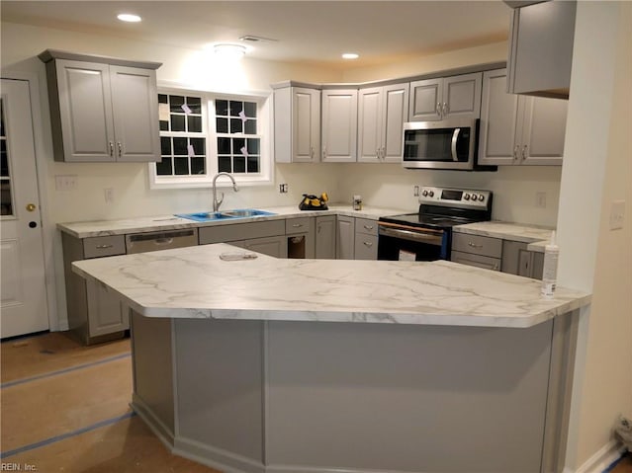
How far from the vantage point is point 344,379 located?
1.99 meters

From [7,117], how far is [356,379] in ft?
10.9

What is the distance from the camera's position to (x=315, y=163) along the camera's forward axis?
5.49 m

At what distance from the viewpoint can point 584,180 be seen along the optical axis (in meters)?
1.94

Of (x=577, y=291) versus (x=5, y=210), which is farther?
(x=5, y=210)

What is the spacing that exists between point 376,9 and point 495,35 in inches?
48.7

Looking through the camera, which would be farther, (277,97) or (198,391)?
(277,97)

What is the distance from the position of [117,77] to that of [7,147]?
97 cm

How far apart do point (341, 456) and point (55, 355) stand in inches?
98.2

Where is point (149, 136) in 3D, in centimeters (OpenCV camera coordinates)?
(-137, -82, 401)

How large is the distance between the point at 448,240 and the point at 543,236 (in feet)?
2.37

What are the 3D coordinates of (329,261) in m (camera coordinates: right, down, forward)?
(0.07, 0.13, 2.54)

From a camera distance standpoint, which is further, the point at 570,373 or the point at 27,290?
the point at 27,290

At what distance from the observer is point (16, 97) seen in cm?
365

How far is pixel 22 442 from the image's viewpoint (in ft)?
8.09

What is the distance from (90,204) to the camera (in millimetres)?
4072

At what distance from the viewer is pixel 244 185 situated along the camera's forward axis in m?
4.98

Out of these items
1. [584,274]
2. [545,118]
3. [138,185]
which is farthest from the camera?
[138,185]

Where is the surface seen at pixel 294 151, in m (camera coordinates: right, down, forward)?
(-0.22, -0.86, 4.95)

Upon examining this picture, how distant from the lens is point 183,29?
12.2ft

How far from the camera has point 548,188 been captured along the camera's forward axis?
3.94 metres

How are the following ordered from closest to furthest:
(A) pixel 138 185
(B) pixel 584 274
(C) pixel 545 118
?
(B) pixel 584 274, (C) pixel 545 118, (A) pixel 138 185

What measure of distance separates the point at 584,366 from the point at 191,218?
329cm
